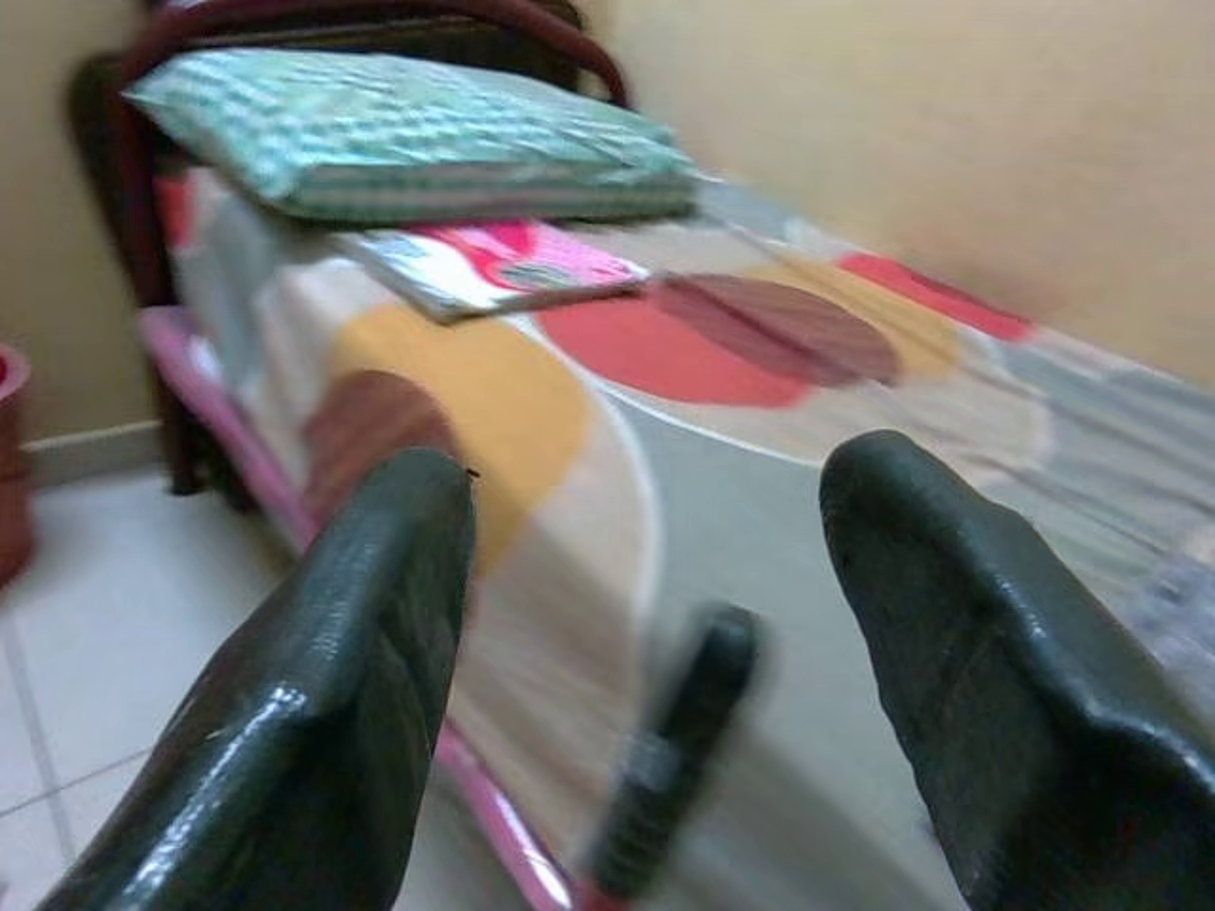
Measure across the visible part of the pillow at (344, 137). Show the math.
Real size ≈ 65.4 cm
Edge pixels: (160, 127), (685, 156)
Size in the image = √((685 - 160)² + (156 - 127)²) = 526 px
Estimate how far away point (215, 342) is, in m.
0.894
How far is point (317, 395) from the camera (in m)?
0.698
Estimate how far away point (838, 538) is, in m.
0.102
